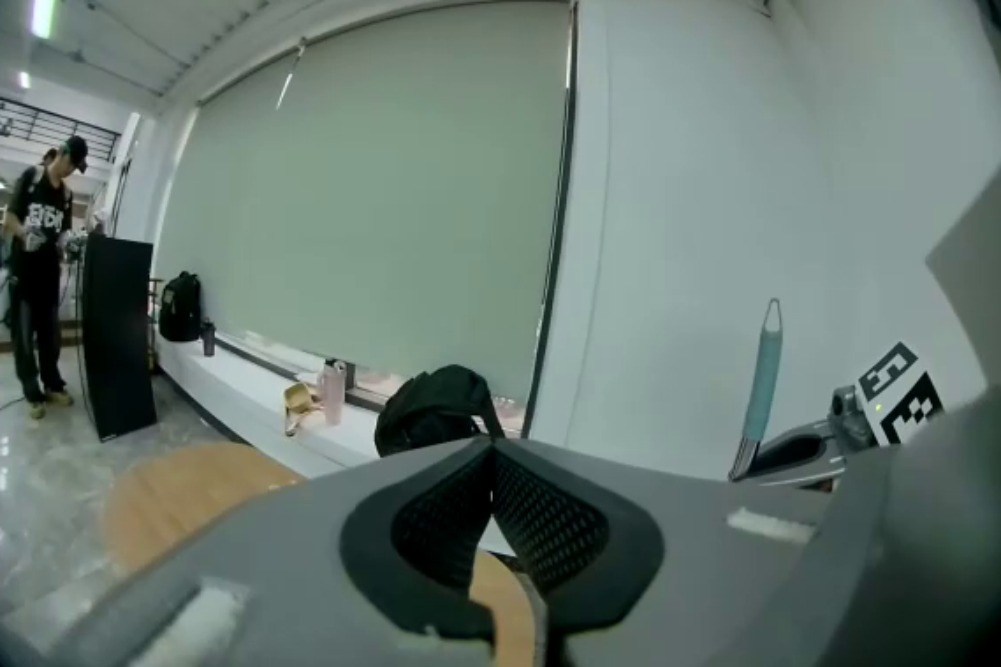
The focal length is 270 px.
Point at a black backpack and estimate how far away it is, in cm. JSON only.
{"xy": [433, 409], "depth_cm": 73.0}
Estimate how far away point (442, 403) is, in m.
0.731
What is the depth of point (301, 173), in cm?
111.4
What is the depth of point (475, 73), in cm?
92.6
